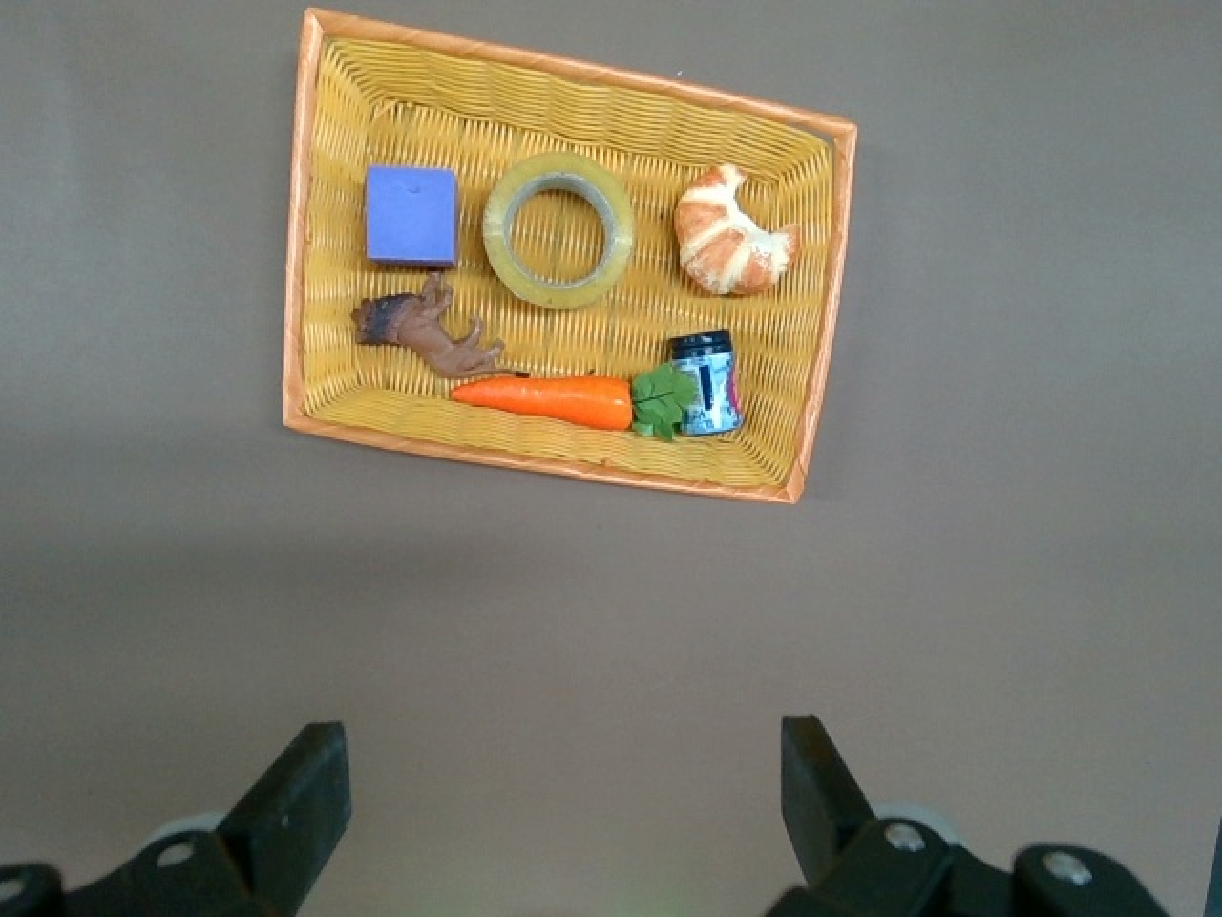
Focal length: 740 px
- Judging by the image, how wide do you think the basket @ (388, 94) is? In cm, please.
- Approximately 39.4 centimetres.
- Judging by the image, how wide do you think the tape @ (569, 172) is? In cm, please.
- Approximately 10.8 centimetres.
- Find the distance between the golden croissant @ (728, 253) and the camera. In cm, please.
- Approximately 55.2 centimetres.
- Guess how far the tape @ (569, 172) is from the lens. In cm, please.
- Approximately 53.3 centimetres.
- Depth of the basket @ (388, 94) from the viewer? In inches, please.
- Approximately 21.4 inches.
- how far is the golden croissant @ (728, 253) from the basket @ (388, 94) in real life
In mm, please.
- Approximately 278 millimetres.
